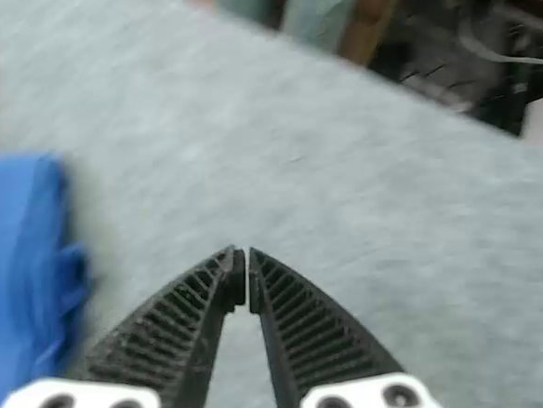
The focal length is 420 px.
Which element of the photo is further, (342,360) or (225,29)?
(225,29)

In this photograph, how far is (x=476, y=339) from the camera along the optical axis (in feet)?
0.780

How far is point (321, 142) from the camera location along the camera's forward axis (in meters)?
0.270

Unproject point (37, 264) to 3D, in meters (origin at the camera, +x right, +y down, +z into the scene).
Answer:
(-0.119, 0.030, 0.215)

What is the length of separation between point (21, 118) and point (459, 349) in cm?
28.4

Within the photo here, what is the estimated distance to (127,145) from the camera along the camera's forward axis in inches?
9.97

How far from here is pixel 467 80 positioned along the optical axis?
44.71 inches

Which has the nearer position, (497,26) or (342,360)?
(342,360)

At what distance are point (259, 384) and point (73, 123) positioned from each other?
0.184 metres

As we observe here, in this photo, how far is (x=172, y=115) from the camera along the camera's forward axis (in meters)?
0.264

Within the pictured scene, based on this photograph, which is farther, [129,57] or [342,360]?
[129,57]

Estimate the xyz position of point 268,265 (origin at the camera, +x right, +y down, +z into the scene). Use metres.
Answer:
(-0.001, 0.018, 0.127)

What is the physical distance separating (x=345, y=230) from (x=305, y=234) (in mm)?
24

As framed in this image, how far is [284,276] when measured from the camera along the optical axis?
118 millimetres

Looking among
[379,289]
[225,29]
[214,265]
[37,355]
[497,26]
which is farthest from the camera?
[497,26]

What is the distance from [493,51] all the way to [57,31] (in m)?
1.216

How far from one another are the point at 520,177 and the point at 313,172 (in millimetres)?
137

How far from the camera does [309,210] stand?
0.253m

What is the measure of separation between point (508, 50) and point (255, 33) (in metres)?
1.158

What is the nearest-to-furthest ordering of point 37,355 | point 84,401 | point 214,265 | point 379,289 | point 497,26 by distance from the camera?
point 84,401 < point 214,265 < point 37,355 < point 379,289 < point 497,26

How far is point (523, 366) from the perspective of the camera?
0.772ft

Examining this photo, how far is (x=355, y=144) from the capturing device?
0.896 feet

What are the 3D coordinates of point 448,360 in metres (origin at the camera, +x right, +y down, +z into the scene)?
(0.096, 0.085, 0.231)
